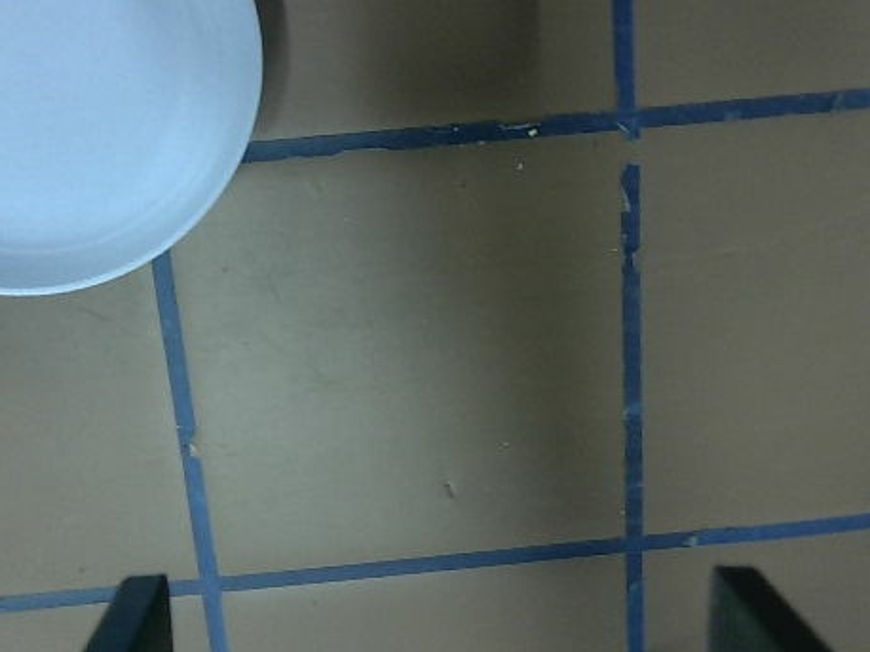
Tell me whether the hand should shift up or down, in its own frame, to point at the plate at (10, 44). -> Up.
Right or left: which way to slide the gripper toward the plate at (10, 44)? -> Left.
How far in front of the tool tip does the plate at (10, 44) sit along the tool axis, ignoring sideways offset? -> 0.254 m.
